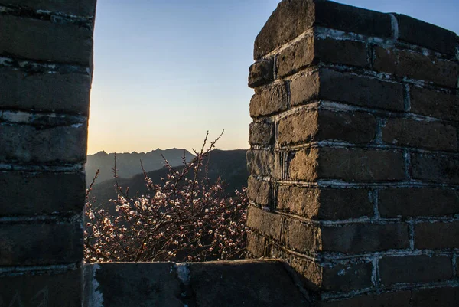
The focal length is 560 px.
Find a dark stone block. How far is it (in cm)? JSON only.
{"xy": [365, 237], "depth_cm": 182.6}
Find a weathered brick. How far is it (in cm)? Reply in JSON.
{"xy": [346, 164], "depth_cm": 180.5}
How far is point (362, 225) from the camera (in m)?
1.82
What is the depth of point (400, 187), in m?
1.88
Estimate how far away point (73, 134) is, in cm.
155.6
